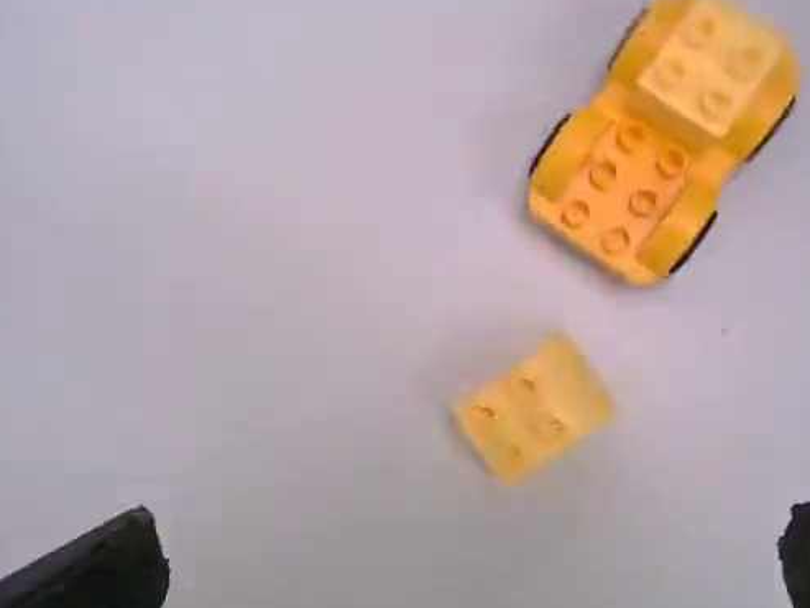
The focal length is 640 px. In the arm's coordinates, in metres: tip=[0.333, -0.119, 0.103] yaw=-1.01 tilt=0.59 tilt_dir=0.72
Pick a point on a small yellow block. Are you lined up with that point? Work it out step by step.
Small yellow block: at (529, 416)
Going straight down, the gripper lands at: (513, 459)
Gap right in the picture: about 0.005 m
Gap up in the picture: about 0.014 m
Picture right, in the arm's axes = (cos(yaw), sin(yaw)) = (cos(-1.01), sin(-1.01)) = (0.532, -0.847)
Picture up, in the arm's axes = (-sin(yaw), cos(yaw)) = (0.847, 0.532)
Move = gap right * picture right + gap up * picture up = 0.005 * (0.532, -0.847) + 0.014 * (0.847, 0.532) = (0.015, 0.003) m
New position = tip + move = (0.333, -0.119) + (0.015, 0.003) = (0.348, -0.116) m
Length of the move = sqrt(0.015^2 + 0.003^2) = 0.015 m
Lined up (within 0.02 m)? 0.015 < 0.02, so yes
